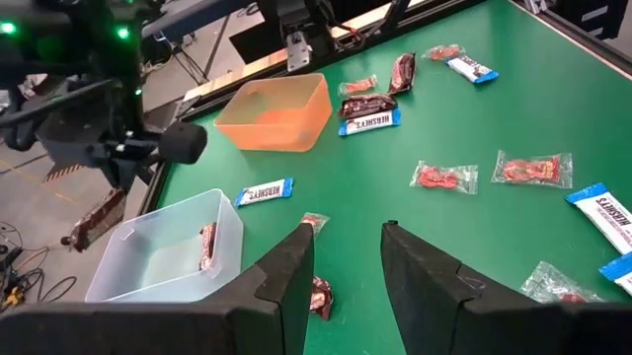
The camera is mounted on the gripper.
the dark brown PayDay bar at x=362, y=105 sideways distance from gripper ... 5.8 cm right
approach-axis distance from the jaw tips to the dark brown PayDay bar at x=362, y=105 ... 42.1 cm
